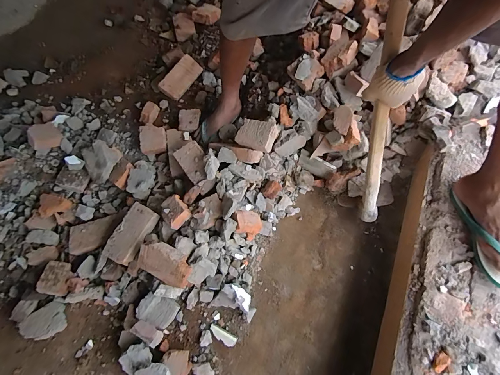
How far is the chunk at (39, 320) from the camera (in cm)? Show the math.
Edge pixels: (18, 331), (65, 306)
Physical size ≈ 15.6 cm
Apparent size = √((65 - 18)² + (331 - 306)²) = 53 px
Focal length ≈ 280 px
Distance from the camera = focal length · physical size / apparent size = 280 · 15.6 / 53 = 82.4 cm
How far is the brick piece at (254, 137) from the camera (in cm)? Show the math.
Edge pixels: (239, 128), (276, 138)
Physical size ≈ 12.7 cm
Apparent size = √((276 - 239)² + (138 - 128)²) = 38 px
Distance from the camera = focal length · physical size / apparent size = 280 · 12.7 / 38 = 93.6 cm
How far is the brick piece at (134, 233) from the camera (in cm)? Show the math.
Edge pixels: (148, 207), (113, 261)
Physical size ≈ 19.8 cm
Apparent size = √((148 - 113)² + (261 - 207)²) = 64 px
Distance from the camera = focal length · physical size / apparent size = 280 · 19.8 / 64 = 86.6 cm
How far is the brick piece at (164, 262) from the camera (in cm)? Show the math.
Edge pixels: (138, 255), (190, 284)
Physical size ≈ 17.2 cm
Apparent size = √((190 - 138)² + (284 - 255)²) = 60 px
Distance from the camera = focal length · physical size / apparent size = 280 · 17.2 / 60 = 80.3 cm
